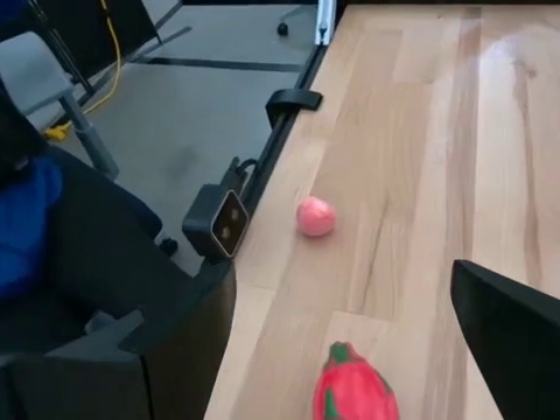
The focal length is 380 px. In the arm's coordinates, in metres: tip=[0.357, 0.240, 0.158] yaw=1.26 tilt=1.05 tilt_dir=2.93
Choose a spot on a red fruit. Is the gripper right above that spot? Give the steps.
Red fruit: pixel (354, 391)
Where the gripper would land: (362, 386)
Gap right in the image: about -0.004 m
Gap up in the image: about -0.002 m
Image right, in the arm's axes = (cos(yaw), sin(yaw)) = (cos(1.26), sin(1.26)) = (0.306, 0.952)
Image up, in the arm's axes = (-sin(yaw), cos(yaw)) = (-0.952, 0.306)
Move = gap right * image right + gap up * image up = -0.004 * (0.306, 0.952) + (-0.002) * (-0.952, 0.306) = (0.001, -0.004) m
New position = tip + move = (0.357, 0.240) + (0.001, -0.004) = (0.358, 0.236) m
Distance to move = sqrt(0.001^2 + (-0.004)^2) = 0.004 m
Lined up (within 0.02 m)? 0.004 < 0.02, so yes
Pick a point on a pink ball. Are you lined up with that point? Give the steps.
Pink ball: pixel (314, 216)
Where the gripper would land: (362, 386)
Gap right in the image: about -0.027 m
Gap up in the image: about 0.132 m
Image right, in the arm's axes = (cos(yaw), sin(yaw)) = (cos(1.26), sin(1.26)) = (0.306, 0.952)
Image up, in the arm's axes = (-sin(yaw), cos(yaw)) = (-0.952, 0.306)
Move = gap right * image right + gap up * image up = -0.027 * (0.306, 0.952) + 0.132 * (-0.952, 0.306) = (-0.134, 0.015) m
New position = tip + move = (0.357, 0.240) + (-0.134, 0.015) = (0.223, 0.255) m
Distance to move = sqrt((-0.134)^2 + 0.015^2) = 0.135 m
Lined up (within 0.02 m)? 0.135 >= 0.02, so no
